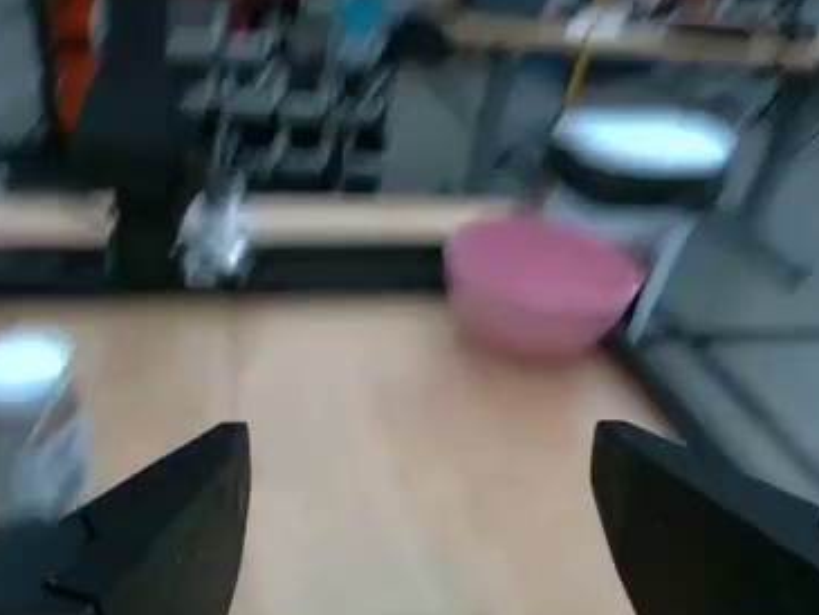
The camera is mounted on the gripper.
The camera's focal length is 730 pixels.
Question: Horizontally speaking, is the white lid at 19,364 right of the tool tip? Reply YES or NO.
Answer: NO

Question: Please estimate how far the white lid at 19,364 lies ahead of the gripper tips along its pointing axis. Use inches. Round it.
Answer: approx. 9 inches

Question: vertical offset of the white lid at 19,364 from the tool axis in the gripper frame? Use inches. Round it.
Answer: 3 inches down

